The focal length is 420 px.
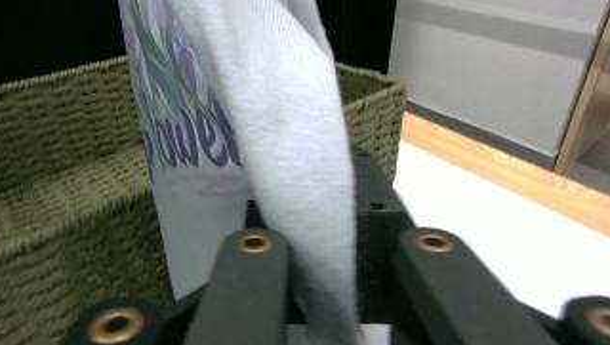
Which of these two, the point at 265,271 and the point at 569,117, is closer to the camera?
the point at 265,271

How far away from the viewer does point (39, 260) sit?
0.733 ft

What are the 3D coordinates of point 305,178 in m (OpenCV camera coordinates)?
(0.000, 0.001, 0.084)

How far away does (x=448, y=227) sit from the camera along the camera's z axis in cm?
38.6

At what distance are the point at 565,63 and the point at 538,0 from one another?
0.212m

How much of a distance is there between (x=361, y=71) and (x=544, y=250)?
22.3 cm

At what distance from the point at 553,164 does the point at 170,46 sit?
5.352 ft

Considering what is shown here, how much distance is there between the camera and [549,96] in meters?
1.380

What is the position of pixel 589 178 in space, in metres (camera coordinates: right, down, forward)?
(0.982, 0.018, 1.473)

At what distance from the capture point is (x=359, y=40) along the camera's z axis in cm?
153.9

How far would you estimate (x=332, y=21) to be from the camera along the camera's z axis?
1.482 m

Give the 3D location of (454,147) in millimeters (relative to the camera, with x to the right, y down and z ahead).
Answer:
(186, -32, 526)

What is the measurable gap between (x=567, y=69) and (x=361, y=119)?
1260 millimetres

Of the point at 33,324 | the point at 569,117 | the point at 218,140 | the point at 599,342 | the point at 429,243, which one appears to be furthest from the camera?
the point at 569,117

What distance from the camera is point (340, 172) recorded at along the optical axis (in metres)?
0.085

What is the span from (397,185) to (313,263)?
14.47 inches

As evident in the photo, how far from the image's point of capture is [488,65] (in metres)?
1.474

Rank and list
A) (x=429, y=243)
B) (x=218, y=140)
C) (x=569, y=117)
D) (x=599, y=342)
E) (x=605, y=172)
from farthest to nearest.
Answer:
(x=605, y=172) → (x=569, y=117) → (x=218, y=140) → (x=429, y=243) → (x=599, y=342)

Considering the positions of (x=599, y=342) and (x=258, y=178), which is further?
(x=258, y=178)

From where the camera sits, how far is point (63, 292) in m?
0.242

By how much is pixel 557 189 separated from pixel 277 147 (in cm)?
46.2

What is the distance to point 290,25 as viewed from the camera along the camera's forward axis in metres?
0.090
